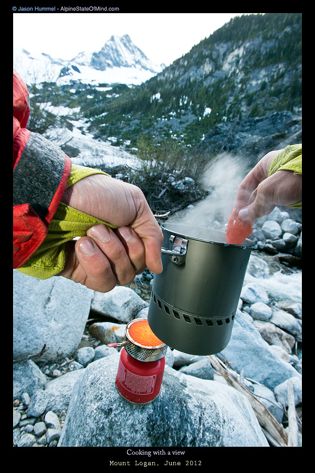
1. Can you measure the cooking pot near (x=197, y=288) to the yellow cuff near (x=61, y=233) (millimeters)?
Approx. 184 millimeters.
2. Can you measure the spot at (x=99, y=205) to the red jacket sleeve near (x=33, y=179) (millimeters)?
Approx. 74 millimeters.
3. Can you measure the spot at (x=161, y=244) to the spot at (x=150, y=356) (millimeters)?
Approx. 224 millimeters.
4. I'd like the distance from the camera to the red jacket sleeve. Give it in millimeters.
Approx. 257 millimeters.
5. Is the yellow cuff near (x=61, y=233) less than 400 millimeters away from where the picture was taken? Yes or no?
Yes.
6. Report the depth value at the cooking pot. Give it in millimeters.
Approx. 341 millimeters.
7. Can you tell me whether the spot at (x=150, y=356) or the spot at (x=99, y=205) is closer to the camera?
The spot at (x=99, y=205).
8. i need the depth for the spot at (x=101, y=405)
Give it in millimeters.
Approx. 446 millimeters.
